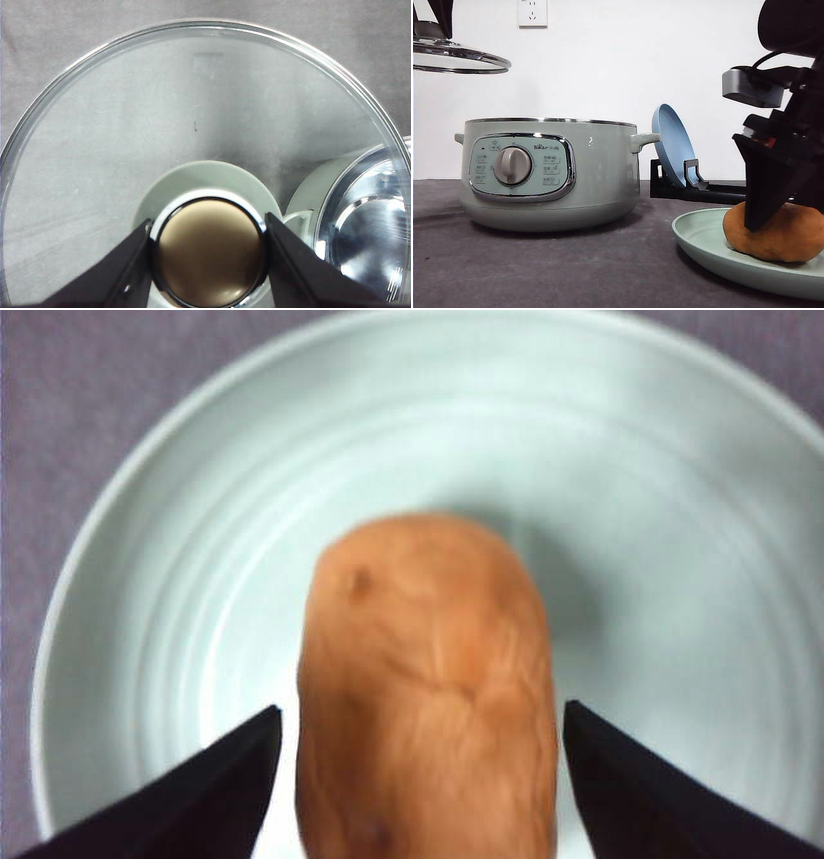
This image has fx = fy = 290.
the lid knob at column 210, row 250 camera range (inches): 4.0
distance camera to the spot at column 160, row 211 (inches): 4.9
camera depth of the spot at column 369, row 80 (inches): 17.7
the spot at column 81, row 219 range from camera (inches): 16.3
Distance (the lid knob at column 210, row 250, the spot at column 275, row 149) (inches): 13.5
the spot at column 117, row 41 compared to the spot at column 34, row 226, nearer: spot at column 117, row 41
the spot at column 275, row 149 depth (from camera) (inches): 16.9
depth to the spot at column 208, row 22 (inches): 7.3
